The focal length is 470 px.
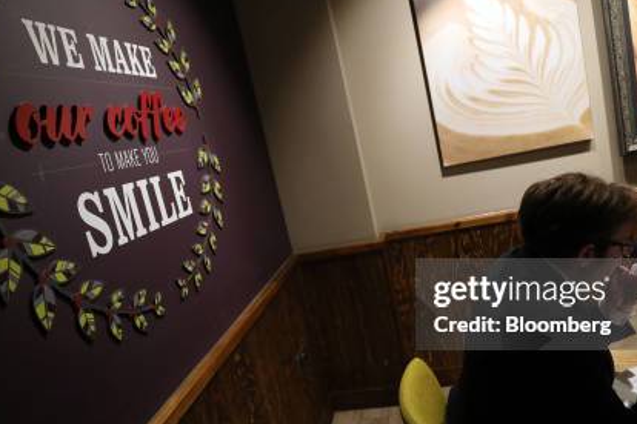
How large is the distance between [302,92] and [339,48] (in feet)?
0.96

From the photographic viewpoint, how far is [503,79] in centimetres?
225

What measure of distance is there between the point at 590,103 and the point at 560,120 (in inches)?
6.1

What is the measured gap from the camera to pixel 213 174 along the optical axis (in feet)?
5.69

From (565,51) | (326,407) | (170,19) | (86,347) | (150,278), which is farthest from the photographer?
(326,407)

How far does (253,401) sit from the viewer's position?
1.73m

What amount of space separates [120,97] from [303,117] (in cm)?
126

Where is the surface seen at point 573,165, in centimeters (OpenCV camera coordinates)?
(127, -24, 231)

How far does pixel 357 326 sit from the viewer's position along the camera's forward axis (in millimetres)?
2585

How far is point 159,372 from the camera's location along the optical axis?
122cm

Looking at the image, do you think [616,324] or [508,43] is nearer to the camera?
[616,324]

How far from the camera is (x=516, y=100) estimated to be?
7.41 feet

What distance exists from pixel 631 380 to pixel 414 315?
148cm

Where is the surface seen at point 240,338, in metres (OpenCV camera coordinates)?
(-0.27, 0.44, 1.67)

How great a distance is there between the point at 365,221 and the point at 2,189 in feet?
5.94

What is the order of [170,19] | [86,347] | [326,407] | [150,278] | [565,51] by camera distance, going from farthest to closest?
[326,407] → [565,51] → [170,19] → [150,278] → [86,347]

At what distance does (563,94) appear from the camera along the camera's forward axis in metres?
2.22

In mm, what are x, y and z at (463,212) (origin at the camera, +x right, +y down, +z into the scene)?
(764, 3, 2448)

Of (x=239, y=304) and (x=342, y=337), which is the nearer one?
(x=239, y=304)

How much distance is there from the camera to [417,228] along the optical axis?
247 cm

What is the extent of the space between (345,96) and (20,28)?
1.59 m

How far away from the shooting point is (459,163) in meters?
2.39

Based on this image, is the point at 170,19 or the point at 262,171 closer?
the point at 170,19
